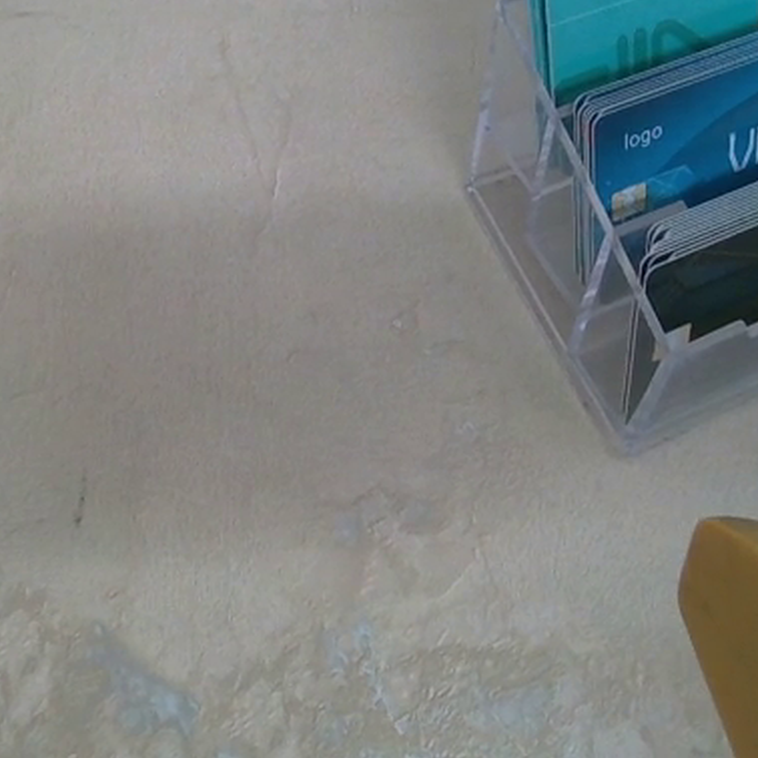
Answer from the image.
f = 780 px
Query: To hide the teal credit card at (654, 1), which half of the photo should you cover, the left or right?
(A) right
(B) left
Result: (A) right
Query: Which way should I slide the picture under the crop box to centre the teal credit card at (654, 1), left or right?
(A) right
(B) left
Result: (B) left
